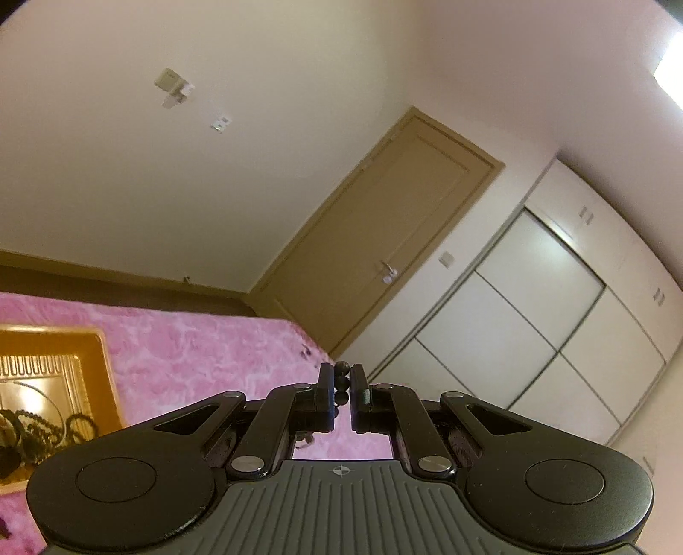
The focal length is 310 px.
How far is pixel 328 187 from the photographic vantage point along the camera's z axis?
239.5 cm

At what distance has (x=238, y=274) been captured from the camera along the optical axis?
2383 millimetres

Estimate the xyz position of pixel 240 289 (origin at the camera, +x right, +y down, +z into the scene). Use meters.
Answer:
(-0.824, -0.045, 2.543)

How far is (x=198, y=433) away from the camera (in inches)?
2.50

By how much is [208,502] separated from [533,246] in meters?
2.509

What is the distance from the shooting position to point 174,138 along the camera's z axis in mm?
1219

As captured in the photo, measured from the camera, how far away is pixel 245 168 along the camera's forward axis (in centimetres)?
169.4

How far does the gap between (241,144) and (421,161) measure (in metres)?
1.411

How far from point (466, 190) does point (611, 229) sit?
1.251 m

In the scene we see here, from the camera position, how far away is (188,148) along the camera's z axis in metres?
1.320

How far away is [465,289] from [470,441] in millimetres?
2291

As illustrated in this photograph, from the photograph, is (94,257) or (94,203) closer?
(94,203)

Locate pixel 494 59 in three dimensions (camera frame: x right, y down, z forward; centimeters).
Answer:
(106.3, -162.5, 156.4)

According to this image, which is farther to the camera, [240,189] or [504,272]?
[504,272]

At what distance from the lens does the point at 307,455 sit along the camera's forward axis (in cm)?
77.3

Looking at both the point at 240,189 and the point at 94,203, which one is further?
the point at 240,189

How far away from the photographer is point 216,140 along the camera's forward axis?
140.5cm

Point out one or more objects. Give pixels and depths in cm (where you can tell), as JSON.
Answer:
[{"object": "tray", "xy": [100, 363], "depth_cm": 39.8}, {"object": "brown door", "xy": [384, 239], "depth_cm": 233.9}, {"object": "dark bead strand", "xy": [342, 382]}]
